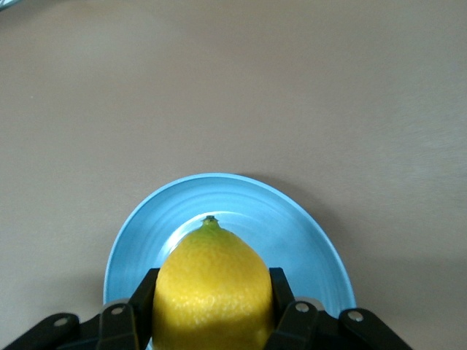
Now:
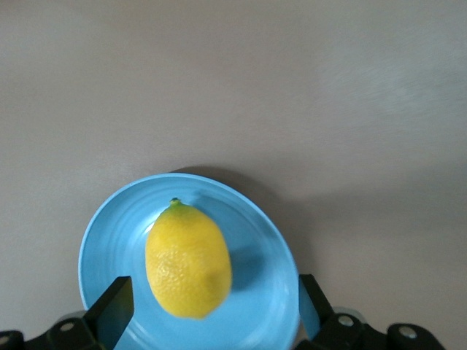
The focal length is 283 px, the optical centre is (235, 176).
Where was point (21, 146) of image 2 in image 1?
[81, 137]
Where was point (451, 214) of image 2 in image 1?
out of view
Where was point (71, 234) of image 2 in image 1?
[108, 231]
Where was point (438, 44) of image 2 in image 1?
out of view
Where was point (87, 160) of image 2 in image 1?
[139, 156]
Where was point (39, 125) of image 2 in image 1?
[102, 118]
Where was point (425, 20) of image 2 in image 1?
out of view
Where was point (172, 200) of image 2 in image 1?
moved
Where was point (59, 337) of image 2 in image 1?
on the gripper
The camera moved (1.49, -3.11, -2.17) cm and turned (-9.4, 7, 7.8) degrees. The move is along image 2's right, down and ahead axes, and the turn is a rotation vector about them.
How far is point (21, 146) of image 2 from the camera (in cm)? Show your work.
Match in image 1: (81, 137)
Lens distortion: small
Without the rotation = (81, 137) rotated by (9.4, -7, -7.8) degrees = (19, 110)
Disparity in y = 110 − 146 = -36 px
Pixels from centre = 110 − 176 = -66 px
Depth = (focal length × move down − pixels from centre × move ahead) ÷ disparity = (283 × (-3.11) − (-66) × (-2.17)) ÷ (-36) = (-880.13 − 143.22) ÷ (-36) = -1023.35 ÷ (-36) = 28.4 cm
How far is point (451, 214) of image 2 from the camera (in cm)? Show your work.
Match in image 1: out of view, so can't triangulate
Estimated depth ≈ 21.1 cm
